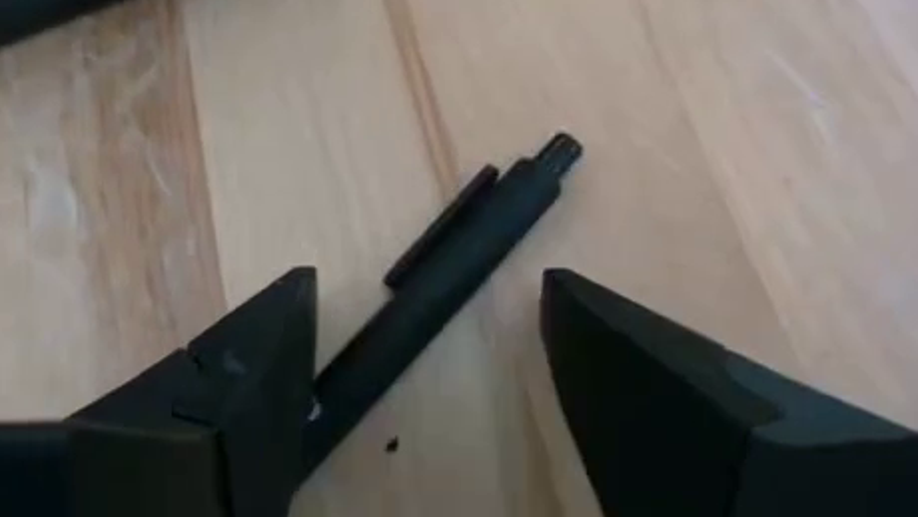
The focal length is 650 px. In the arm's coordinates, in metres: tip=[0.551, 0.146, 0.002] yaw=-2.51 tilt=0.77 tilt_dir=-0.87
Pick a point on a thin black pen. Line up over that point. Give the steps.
Thin black pen: at (493, 210)
Spot straight below the gripper: (429, 296)
Error right in the picture ≈ 0.012 m
Error up in the picture ≈ 0.015 m
Picture right, in the arm's axes = (cos(yaw), sin(yaw)) = (cos(-2.51), sin(-2.51)) = (-0.807, -0.590)
Picture up, in the arm's axes = (-sin(yaw), cos(yaw)) = (0.590, -0.807)
Move = error right × picture right + error up × picture up = 0.012 × (-0.807, -0.590) + 0.015 × (0.590, -0.807) = (-0.001, -0.019) m
Target = tip + move = (0.551, 0.146) + (-0.001, -0.019) = (0.550, 0.127) m
Distance to move = √((-0.001)² + (-0.019)²) = 0.019 m
Lined up before moving (within 0.02 m)? 0.019 < 0.02, so yes
